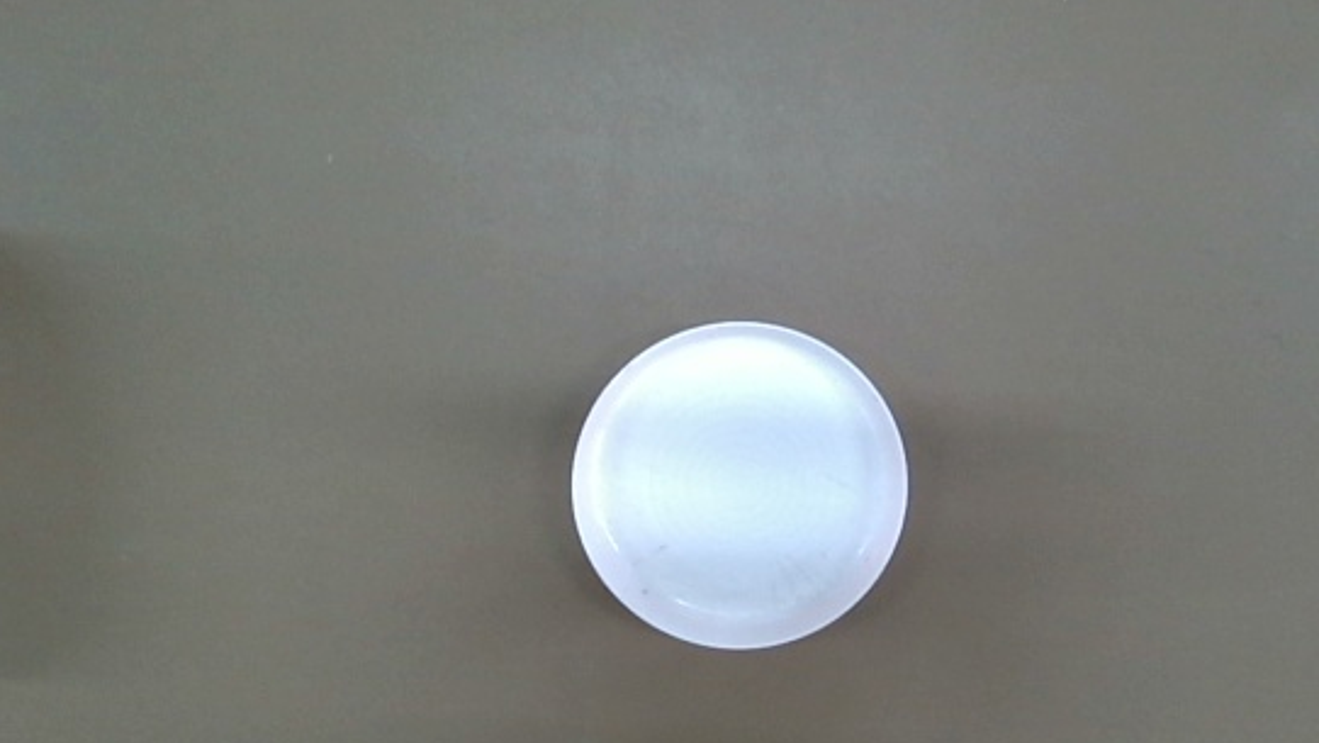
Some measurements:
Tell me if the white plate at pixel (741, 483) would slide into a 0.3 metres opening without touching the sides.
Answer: yes
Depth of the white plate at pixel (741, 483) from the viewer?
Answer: around 531 millimetres
